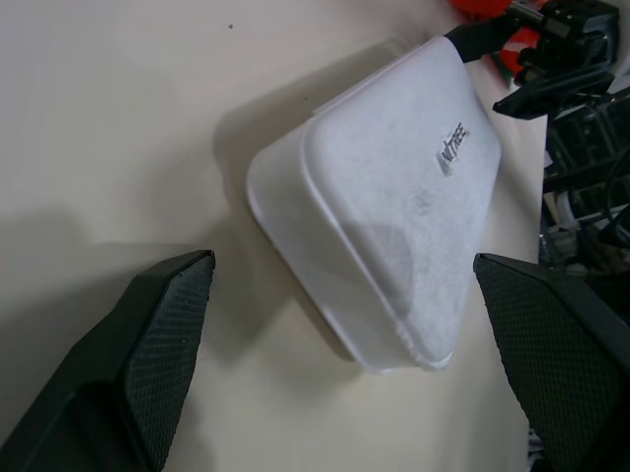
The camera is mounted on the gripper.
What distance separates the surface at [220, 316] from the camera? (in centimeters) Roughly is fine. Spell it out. Ten centimetres
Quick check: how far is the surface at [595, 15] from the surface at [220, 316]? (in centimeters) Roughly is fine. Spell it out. Twenty-four centimetres
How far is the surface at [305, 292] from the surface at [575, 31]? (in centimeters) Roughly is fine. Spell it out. Twenty centimetres
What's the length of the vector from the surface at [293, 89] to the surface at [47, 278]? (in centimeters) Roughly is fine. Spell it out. Nine centimetres
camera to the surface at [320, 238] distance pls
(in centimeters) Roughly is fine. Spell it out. Ten centimetres
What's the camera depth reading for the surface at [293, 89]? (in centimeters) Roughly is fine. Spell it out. Thirteen centimetres
